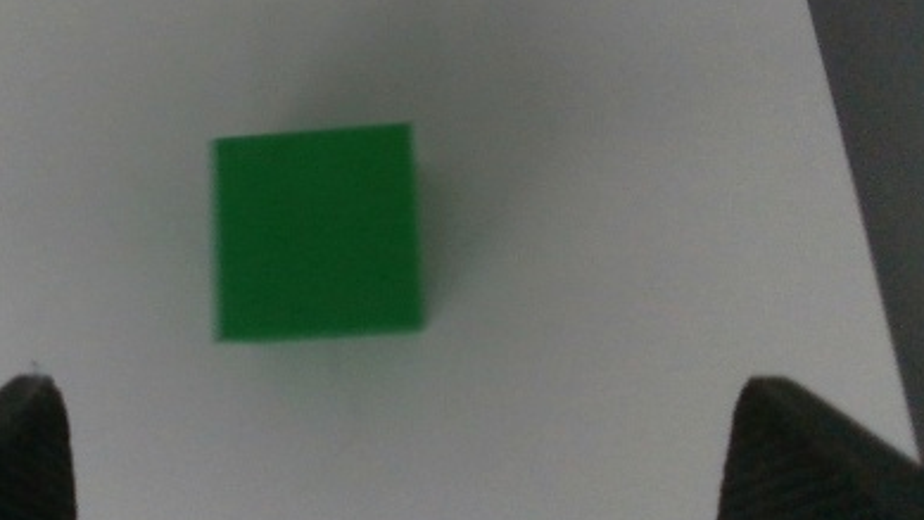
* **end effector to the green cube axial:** 0.137 meters.
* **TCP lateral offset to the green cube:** Left by 0.012 meters.
